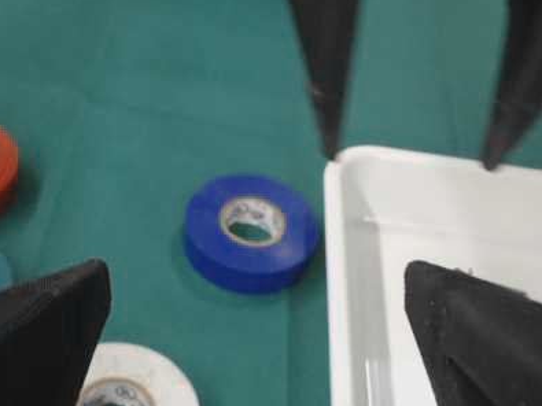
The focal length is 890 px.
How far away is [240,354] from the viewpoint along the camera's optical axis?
43.0 centimetres

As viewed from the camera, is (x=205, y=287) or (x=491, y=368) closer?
(x=491, y=368)

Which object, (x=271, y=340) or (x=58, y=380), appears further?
(x=271, y=340)

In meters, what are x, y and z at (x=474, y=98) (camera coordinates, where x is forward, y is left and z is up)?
(0.621, -0.141, 0.073)

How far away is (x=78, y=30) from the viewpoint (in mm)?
587

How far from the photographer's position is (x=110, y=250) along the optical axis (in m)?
0.461

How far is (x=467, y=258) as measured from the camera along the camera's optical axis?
0.508 metres

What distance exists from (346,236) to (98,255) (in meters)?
0.128

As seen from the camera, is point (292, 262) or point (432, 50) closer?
point (292, 262)

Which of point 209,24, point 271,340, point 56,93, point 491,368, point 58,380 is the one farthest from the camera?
point 209,24

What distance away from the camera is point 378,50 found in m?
0.638

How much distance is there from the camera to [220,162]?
524mm

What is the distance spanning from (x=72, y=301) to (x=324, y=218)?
379 millimetres

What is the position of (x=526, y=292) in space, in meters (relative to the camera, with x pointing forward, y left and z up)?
(0.497, -0.143, -0.050)

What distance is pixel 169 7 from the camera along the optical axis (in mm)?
625

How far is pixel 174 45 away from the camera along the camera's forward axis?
59.5cm

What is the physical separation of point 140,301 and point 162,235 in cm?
4.6

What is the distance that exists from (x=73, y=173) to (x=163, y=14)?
0.171 meters

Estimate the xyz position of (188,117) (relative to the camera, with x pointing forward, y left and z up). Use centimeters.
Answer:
(54.7, 5.0, 5.2)

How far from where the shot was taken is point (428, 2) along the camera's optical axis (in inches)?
27.55

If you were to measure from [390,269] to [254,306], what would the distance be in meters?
0.084

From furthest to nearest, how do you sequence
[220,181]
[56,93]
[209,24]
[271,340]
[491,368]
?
[209,24] > [56,93] > [220,181] > [271,340] > [491,368]
